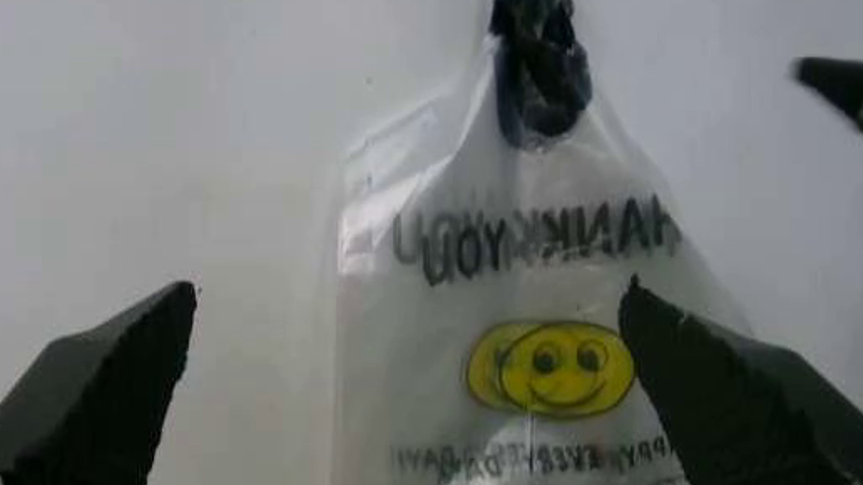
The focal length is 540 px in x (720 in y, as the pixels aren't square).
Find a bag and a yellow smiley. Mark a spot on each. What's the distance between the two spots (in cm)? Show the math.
Bag: at (505, 460), depth ~ 44.6 cm
Yellow smiley: at (539, 368), depth ~ 44.5 cm
Offset across the image ~ 6.3 cm
Depth offset = 44.6 - 44.5 = 0.1 cm
Total distance = sqrt(offset across the image**2 + depth offset**2) = sqrt(6.3**2 + 0.1**2) = 6.3 cm
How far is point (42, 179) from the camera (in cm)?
40.1
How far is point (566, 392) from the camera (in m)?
0.439
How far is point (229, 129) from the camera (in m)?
0.418
